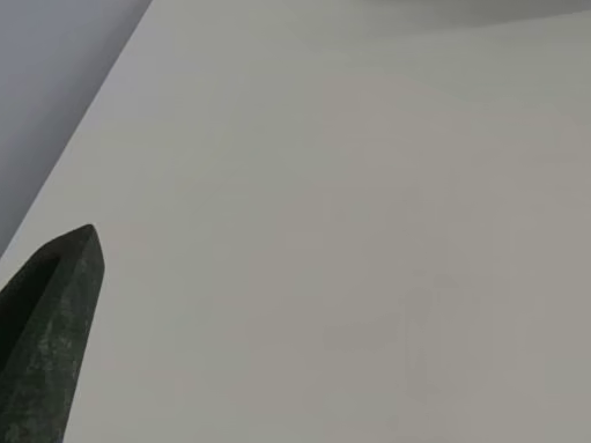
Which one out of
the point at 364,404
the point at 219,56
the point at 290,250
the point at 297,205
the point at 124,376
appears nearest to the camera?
the point at 364,404

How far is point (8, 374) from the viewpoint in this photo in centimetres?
8.7

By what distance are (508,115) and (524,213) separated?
7.3 cm

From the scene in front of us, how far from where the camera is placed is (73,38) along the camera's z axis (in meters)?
0.508

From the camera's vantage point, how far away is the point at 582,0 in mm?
421

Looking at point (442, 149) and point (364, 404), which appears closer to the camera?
point (364, 404)

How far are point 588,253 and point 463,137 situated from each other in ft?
0.323

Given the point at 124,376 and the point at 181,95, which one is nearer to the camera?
the point at 124,376

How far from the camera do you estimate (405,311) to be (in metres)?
0.284

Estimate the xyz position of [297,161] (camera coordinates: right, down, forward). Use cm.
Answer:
(0.2, -3.0, 37.9)

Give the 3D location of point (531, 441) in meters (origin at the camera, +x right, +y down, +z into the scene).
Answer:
(0.075, 0.070, 0.229)

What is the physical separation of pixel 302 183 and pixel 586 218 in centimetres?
13.4

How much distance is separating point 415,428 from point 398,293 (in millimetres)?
63

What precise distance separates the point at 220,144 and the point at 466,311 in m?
0.188

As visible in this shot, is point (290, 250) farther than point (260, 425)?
Yes

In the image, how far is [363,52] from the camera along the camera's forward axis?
1.460 ft

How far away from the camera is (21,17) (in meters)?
0.461

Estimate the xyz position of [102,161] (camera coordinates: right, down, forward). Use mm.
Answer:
(-109, -34, 433)

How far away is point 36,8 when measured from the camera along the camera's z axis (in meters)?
0.473

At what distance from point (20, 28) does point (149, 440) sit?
0.291m

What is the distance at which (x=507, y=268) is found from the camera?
0.286 metres

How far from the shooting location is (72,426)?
28.7 cm

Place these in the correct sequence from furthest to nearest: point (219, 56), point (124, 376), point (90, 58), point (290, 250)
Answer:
point (90, 58)
point (219, 56)
point (290, 250)
point (124, 376)
